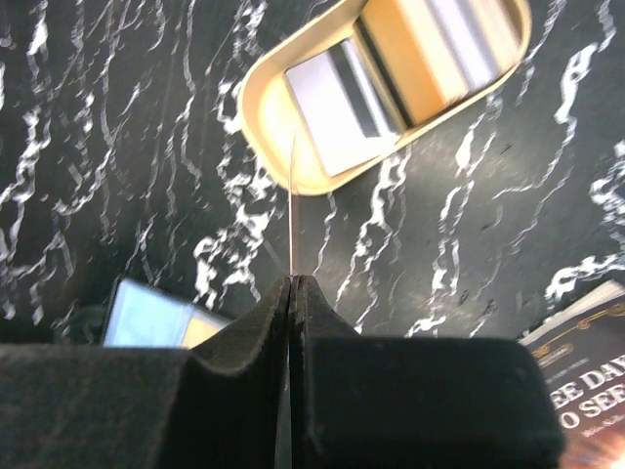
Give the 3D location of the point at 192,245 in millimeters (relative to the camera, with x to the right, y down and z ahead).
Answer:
(-106, 7, 337)

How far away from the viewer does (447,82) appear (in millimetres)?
233

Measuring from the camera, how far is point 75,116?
0.34m

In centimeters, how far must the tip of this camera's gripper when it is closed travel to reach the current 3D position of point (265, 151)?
16.3

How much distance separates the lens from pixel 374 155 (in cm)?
28.8

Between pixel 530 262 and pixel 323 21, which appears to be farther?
pixel 530 262

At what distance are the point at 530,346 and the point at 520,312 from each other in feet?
1.00

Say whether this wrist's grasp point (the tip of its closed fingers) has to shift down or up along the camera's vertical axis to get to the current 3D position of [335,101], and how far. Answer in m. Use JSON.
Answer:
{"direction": "up", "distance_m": 0.119}

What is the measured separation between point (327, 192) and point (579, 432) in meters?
0.28

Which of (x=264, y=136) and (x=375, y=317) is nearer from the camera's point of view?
(x=264, y=136)

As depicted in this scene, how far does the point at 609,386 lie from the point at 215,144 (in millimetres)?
359

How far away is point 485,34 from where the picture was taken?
0.23 metres

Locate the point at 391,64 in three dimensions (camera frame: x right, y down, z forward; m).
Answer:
(0.053, -0.118, 0.261)

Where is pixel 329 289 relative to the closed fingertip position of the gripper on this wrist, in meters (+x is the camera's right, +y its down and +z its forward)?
(0.022, 0.026, 0.173)

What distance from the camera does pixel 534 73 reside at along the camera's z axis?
271 mm

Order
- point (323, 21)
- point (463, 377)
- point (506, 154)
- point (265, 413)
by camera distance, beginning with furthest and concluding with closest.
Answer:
point (506, 154), point (323, 21), point (265, 413), point (463, 377)

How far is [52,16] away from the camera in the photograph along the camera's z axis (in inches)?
12.74

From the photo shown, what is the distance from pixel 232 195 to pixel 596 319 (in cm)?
29.3

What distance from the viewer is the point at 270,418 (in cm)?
8.0

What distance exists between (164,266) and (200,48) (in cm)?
18.7

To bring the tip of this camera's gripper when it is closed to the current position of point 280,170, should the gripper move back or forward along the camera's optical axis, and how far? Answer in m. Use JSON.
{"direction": "forward", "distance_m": 0.146}

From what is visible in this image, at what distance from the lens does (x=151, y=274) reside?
34.8cm

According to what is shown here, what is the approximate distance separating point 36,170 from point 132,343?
18.2cm

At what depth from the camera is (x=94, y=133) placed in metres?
0.34

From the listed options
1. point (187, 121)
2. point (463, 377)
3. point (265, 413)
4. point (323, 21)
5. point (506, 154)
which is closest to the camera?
point (463, 377)

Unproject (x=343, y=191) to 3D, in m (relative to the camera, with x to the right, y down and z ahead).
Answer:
(0.024, -0.037, 0.308)

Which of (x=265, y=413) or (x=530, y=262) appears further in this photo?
(x=530, y=262)
